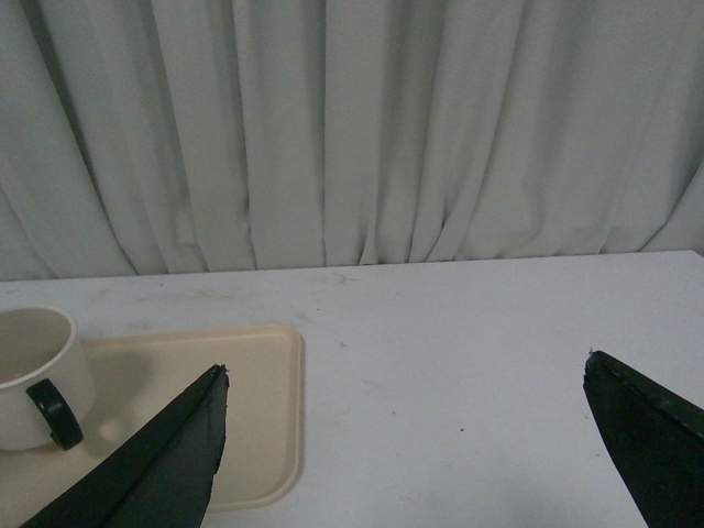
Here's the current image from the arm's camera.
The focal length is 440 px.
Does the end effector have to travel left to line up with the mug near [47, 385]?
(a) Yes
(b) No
(a)
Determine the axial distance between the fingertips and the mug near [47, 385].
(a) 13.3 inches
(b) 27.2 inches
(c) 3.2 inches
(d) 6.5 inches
(d)
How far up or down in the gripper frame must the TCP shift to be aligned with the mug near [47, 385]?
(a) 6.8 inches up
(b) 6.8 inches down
(b)
